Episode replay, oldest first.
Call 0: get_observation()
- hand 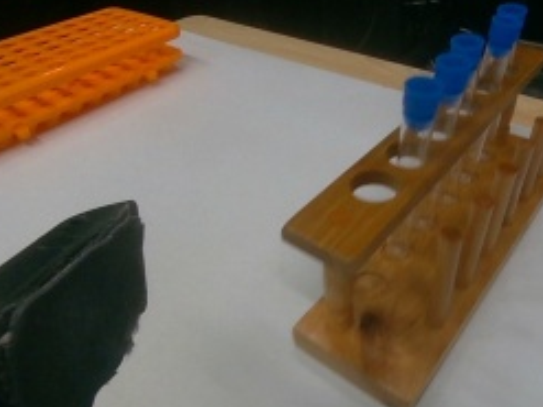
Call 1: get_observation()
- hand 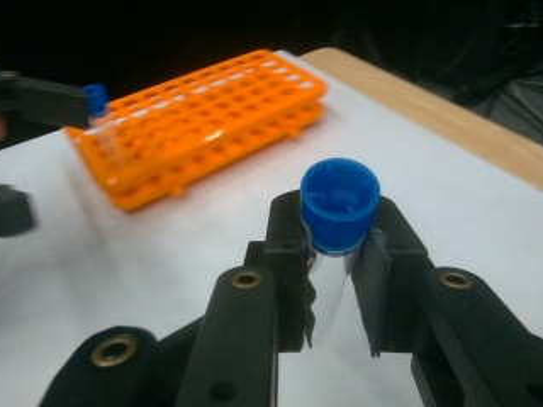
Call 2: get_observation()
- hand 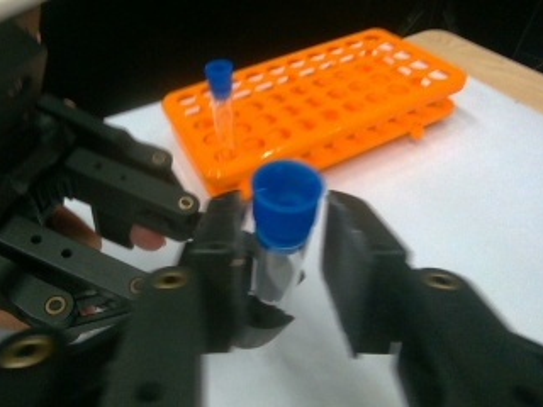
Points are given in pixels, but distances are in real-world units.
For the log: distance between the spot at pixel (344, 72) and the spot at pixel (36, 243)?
approximately 296 mm

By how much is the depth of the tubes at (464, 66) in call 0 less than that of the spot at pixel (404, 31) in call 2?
1183 mm

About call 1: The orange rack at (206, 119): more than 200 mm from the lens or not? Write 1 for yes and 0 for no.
1

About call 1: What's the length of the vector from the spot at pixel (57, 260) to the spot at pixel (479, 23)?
approximately 1463 mm

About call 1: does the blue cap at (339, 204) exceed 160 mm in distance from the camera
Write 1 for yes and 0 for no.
0

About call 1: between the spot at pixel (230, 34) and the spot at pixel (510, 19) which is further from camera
the spot at pixel (510, 19)

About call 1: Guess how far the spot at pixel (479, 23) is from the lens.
approximately 1240 mm

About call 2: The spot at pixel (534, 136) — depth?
approximately 336 mm

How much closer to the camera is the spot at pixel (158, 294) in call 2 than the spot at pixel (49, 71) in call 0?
371 mm

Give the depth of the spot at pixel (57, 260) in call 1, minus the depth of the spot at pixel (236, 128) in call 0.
-117 mm

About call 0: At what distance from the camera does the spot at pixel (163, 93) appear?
approximately 495 mm

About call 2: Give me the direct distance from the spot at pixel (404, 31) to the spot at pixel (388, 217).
approximately 1348 mm

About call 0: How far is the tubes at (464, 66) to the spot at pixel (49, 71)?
approximately 363 mm

